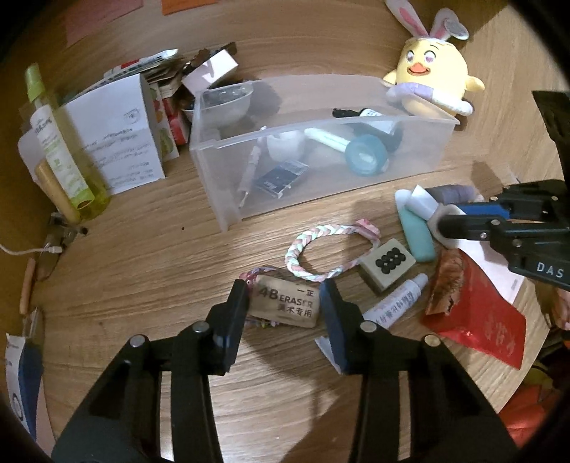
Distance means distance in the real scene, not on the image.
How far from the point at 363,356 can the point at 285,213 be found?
13.4 cm

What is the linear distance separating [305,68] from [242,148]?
30.7cm

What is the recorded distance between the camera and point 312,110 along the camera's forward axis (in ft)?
0.891

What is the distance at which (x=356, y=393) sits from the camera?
0.093 m

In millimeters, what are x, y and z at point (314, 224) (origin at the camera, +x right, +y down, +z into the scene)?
(24, -4, 173)

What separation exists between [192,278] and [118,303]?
0.074m

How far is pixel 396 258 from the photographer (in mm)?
130

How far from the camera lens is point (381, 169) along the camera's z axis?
18.4 centimetres

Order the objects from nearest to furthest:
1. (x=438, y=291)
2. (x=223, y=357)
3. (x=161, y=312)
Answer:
(x=223, y=357) → (x=438, y=291) → (x=161, y=312)

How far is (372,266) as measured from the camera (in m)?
0.128

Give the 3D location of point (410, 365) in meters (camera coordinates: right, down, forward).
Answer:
(0.046, 0.049, 0.059)

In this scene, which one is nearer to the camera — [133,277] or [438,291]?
[438,291]

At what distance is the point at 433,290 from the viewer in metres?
0.109

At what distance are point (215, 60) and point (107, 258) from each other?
26.7 cm

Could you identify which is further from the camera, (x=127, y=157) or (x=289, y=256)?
(x=127, y=157)

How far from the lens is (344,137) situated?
0.466ft

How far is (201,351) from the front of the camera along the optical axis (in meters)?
0.065

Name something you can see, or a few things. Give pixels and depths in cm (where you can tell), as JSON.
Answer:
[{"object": "tile", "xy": [387, 264], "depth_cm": 12.8}, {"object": "red packet", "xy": [477, 317]}, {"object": "woven ring", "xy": [321, 249]}, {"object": "clear plastic bin", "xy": [228, 199]}, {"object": "wooden desk", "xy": [143, 256], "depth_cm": 16.0}, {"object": "blocky eraser", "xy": [285, 303], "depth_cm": 11.1}]
